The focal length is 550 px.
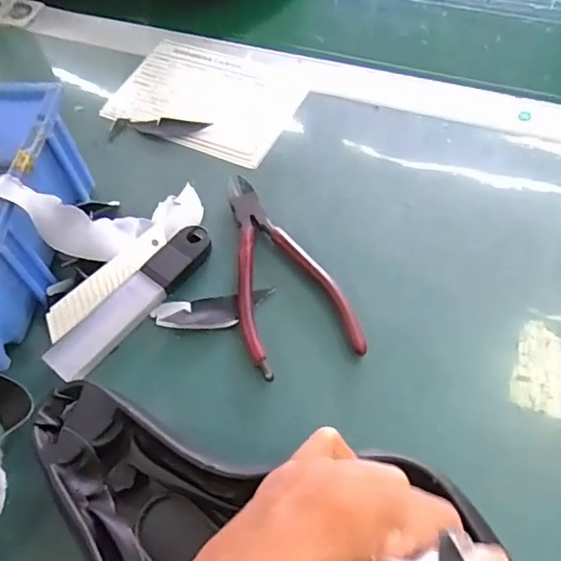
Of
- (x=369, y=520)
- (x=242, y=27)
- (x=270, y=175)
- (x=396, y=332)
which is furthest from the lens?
(x=242, y=27)

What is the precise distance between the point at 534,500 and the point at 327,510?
17.7 cm

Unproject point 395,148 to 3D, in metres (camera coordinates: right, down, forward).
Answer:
(0.088, -0.101, 0.420)

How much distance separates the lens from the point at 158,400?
1.059 ft

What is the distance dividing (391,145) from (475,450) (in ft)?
0.756

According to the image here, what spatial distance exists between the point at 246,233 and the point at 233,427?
130mm

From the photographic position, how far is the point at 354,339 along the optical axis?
0.326 meters

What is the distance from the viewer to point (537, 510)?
0.285 meters

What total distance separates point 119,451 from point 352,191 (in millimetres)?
234

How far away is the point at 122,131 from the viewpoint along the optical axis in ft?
1.475

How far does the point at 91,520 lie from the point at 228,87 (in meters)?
0.350

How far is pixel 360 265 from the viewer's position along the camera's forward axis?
363 millimetres

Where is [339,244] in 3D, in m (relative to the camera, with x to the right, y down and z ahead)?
(0.040, -0.024, 0.371)

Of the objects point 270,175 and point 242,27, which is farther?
point 242,27

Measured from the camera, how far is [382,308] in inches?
13.62

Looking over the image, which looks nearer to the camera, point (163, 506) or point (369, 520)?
point (369, 520)

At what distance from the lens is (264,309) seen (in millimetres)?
351

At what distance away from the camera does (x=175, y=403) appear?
0.322 meters

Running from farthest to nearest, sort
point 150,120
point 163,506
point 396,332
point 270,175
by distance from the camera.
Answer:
point 150,120, point 270,175, point 396,332, point 163,506

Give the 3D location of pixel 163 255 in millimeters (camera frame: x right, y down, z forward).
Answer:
(-77, -16, 364)

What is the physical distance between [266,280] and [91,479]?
15.7cm

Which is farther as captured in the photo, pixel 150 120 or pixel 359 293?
pixel 150 120

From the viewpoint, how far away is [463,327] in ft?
1.103
